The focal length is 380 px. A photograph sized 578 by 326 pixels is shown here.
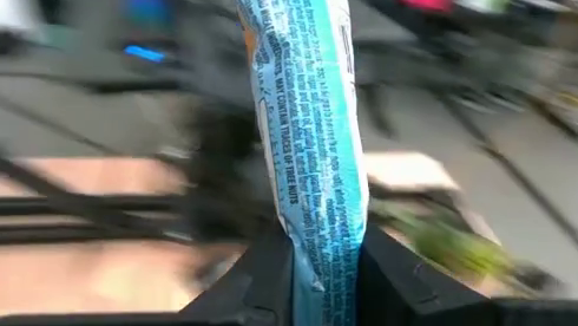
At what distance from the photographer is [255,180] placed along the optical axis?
34.2 centimetres

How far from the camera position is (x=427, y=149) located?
91.74 inches

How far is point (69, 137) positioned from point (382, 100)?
204.2cm

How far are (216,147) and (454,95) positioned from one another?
3.02m

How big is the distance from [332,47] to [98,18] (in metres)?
1.07

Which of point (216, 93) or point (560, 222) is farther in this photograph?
point (560, 222)

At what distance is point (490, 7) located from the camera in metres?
2.05

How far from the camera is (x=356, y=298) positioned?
0.270 feet

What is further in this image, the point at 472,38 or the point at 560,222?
the point at 472,38

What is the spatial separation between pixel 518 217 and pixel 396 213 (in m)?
1.67

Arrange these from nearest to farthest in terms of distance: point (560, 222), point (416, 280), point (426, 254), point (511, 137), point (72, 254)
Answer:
point (416, 280), point (426, 254), point (72, 254), point (560, 222), point (511, 137)

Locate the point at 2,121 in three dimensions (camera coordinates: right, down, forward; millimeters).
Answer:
(-1605, -235, 2082)

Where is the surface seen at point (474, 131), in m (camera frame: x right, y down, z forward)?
(1.239, -0.209, 2.557)

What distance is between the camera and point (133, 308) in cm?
42.8

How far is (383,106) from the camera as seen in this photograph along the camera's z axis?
2715 millimetres

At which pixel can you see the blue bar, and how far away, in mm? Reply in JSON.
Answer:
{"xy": [302, 104], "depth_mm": 87}

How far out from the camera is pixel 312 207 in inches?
3.40

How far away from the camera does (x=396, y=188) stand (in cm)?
62.4
